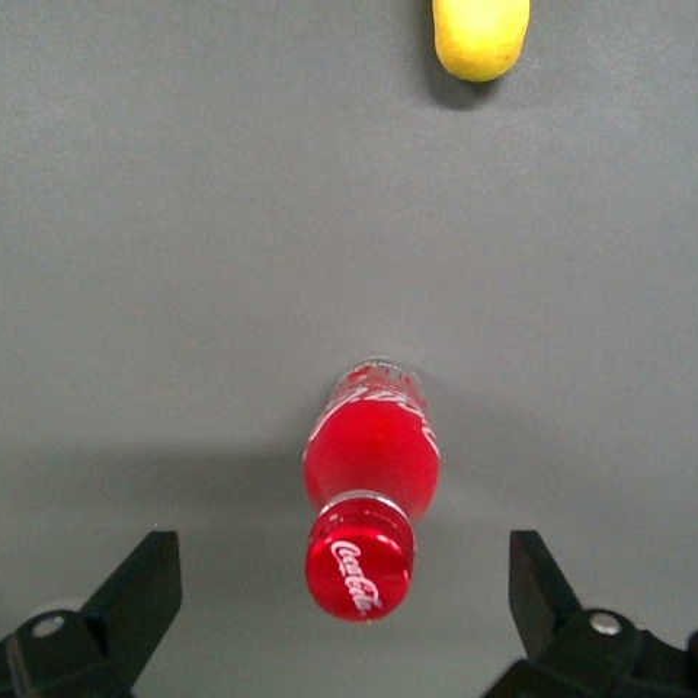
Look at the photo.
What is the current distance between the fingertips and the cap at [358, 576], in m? Distance from the claw tips to the cap at [358, 576] is estimated at 0.025 m.
